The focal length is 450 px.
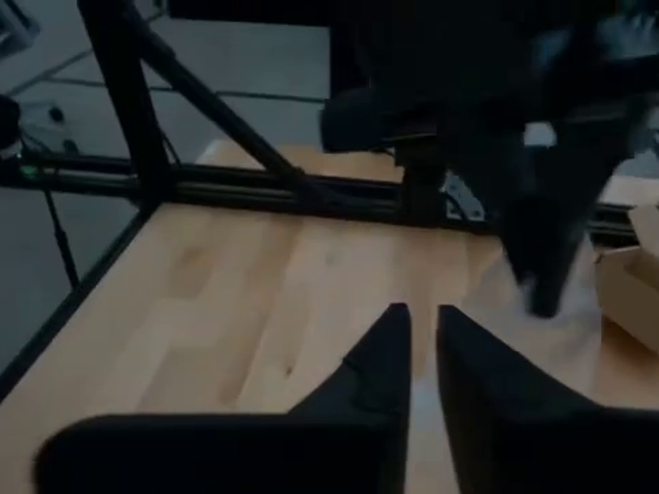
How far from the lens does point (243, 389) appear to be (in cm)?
41.8

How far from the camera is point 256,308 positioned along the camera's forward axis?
49.3cm

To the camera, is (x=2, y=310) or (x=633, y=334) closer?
(x=633, y=334)

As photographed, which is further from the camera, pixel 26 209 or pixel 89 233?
pixel 26 209

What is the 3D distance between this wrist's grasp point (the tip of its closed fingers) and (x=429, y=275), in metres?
0.43

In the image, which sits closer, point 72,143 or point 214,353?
point 214,353

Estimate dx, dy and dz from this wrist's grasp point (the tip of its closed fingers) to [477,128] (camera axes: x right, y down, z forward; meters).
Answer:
(0.034, -0.064, 0.055)

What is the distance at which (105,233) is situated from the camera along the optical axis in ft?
1.95

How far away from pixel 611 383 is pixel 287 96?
2524 millimetres

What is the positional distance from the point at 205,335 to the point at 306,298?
11.2cm

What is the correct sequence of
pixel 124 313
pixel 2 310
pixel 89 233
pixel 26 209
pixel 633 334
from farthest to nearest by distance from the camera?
pixel 26 209
pixel 2 310
pixel 89 233
pixel 124 313
pixel 633 334

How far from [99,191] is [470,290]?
20.50 inches

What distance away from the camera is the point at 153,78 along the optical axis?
0.54 metres

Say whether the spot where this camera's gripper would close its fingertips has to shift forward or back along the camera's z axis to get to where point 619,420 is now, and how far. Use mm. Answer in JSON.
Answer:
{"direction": "back", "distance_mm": 73}

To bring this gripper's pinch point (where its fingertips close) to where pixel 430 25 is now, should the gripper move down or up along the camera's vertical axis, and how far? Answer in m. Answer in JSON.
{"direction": "up", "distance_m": 0.077}

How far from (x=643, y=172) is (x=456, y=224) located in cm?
208.4

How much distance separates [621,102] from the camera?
133 mm

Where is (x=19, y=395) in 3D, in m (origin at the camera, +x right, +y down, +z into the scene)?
(-0.274, 0.133, 0.422)

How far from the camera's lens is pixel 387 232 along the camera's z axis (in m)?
0.58

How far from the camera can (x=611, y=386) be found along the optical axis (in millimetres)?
402

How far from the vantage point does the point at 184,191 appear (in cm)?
63.9

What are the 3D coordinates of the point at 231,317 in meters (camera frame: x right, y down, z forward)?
(-0.102, 0.075, 0.483)

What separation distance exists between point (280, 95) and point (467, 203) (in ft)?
7.61

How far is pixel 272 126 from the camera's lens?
7.903 ft

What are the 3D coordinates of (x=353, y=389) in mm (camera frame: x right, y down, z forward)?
(4, 21, 65)

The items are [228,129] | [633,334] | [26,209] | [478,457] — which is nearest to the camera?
[478,457]

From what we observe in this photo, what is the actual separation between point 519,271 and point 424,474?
246mm
